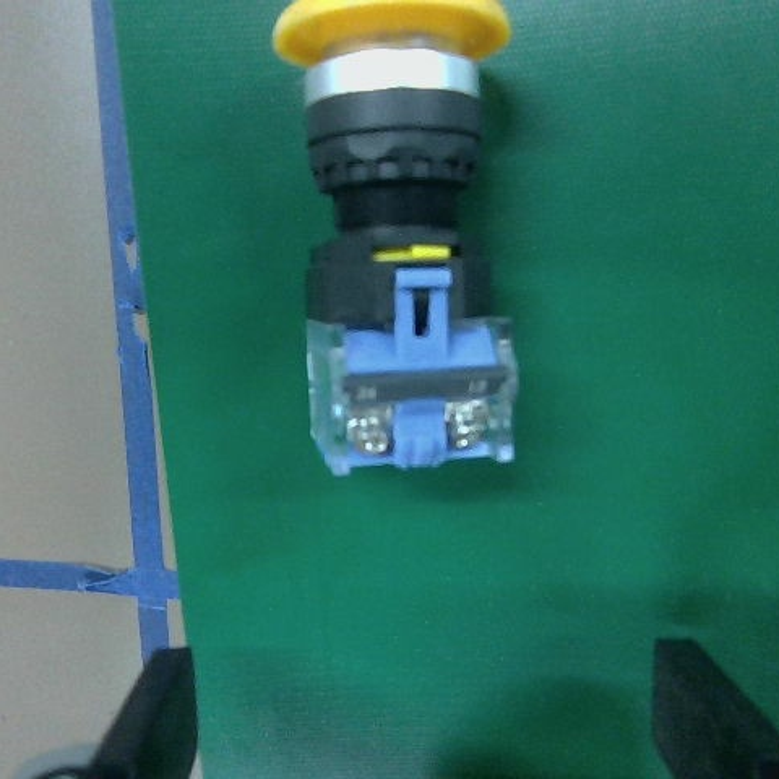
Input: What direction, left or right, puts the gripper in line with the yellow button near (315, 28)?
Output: That's left.
